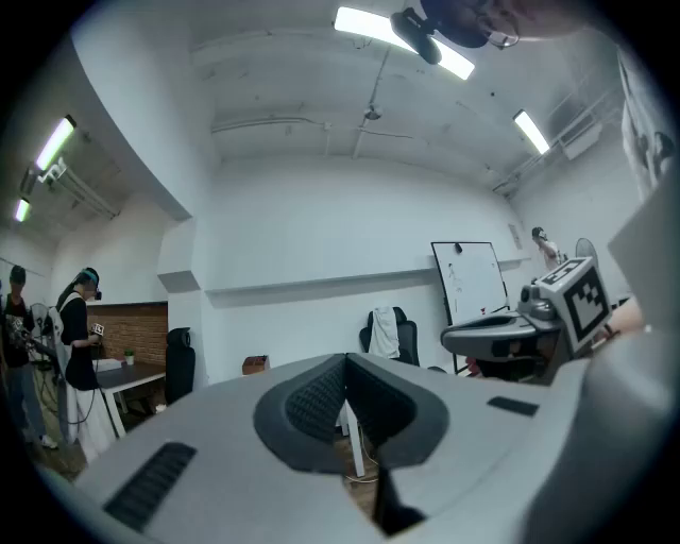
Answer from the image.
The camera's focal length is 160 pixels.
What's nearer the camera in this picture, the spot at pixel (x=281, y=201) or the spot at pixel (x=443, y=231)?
The spot at pixel (x=281, y=201)
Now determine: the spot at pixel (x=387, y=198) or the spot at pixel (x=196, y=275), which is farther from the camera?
The spot at pixel (x=387, y=198)
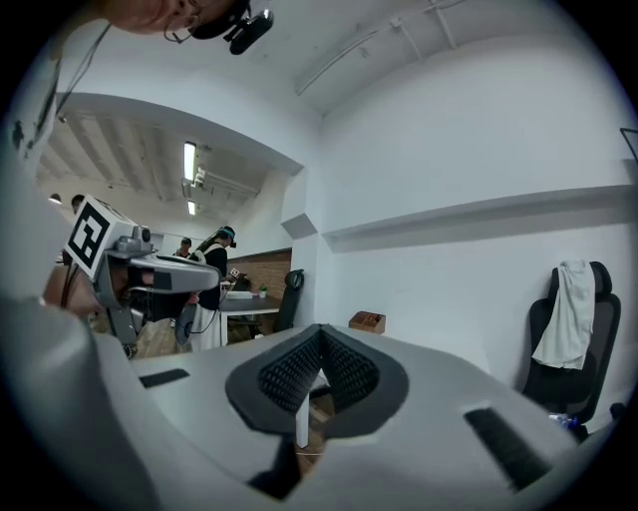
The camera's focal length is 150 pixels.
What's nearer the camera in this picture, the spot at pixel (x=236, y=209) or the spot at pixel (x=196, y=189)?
The spot at pixel (x=196, y=189)
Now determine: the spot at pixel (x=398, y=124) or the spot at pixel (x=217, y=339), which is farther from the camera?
The spot at pixel (x=217, y=339)
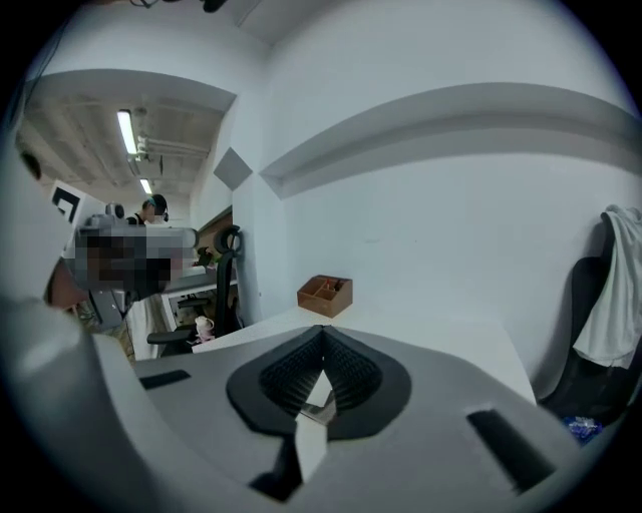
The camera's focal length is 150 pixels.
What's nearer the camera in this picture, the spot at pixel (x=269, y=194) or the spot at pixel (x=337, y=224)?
The spot at pixel (x=337, y=224)
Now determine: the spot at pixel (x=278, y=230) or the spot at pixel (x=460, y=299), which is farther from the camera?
The spot at pixel (x=278, y=230)
